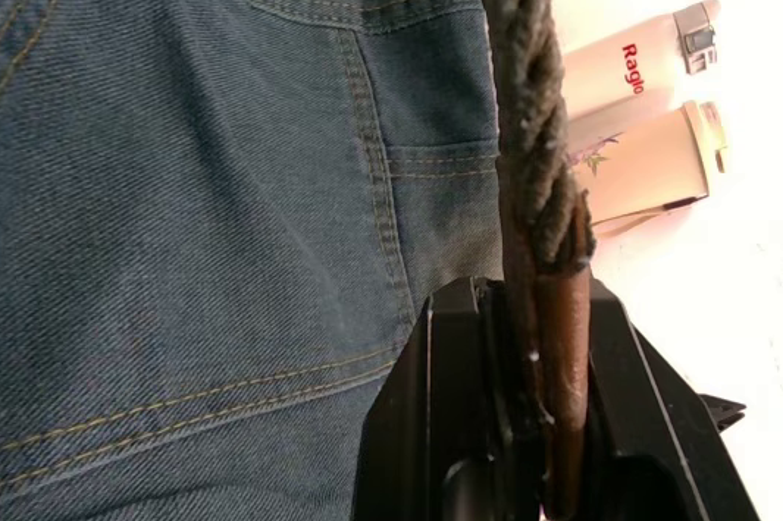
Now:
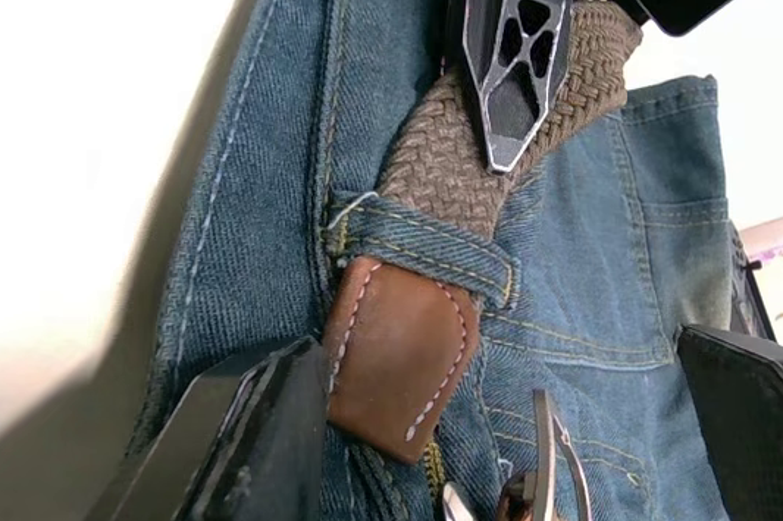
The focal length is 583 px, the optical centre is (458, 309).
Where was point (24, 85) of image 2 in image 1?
out of view
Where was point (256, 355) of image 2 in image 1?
out of view
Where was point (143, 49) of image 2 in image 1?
out of view
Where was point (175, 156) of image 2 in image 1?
out of view
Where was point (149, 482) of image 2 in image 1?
on the gripper
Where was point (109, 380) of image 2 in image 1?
out of view
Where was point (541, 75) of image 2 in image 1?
out of view
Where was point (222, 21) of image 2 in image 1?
out of view
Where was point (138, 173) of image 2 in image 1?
out of view
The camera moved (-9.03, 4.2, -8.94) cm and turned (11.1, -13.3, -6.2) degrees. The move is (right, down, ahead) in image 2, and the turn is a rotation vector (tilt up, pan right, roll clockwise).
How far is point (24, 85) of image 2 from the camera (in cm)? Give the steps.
In image 1: out of view, so can't triangulate
Depth by eye ~ 8.6 cm
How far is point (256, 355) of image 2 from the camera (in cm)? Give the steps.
In image 1: out of view, so can't triangulate
Depth by eye ~ 8.6 cm
